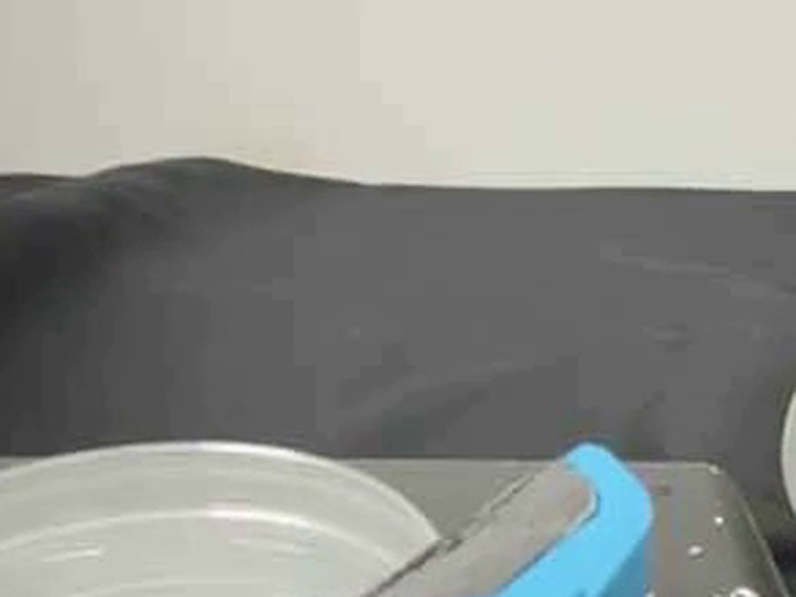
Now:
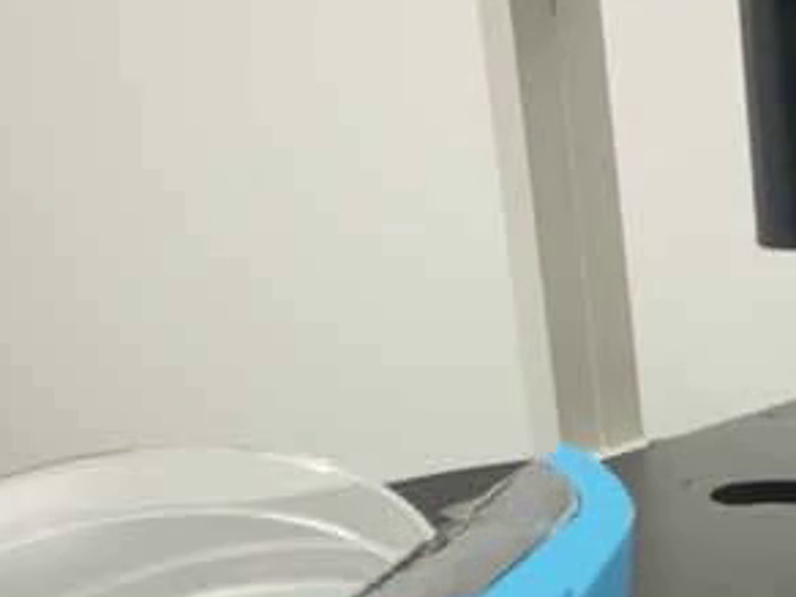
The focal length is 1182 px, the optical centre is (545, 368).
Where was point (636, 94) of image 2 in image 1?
out of view
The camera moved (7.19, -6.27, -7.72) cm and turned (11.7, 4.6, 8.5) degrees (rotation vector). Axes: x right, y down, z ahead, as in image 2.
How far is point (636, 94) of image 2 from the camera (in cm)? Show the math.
In image 1: out of view, so can't triangulate
Estimated depth ≈ 69.8 cm
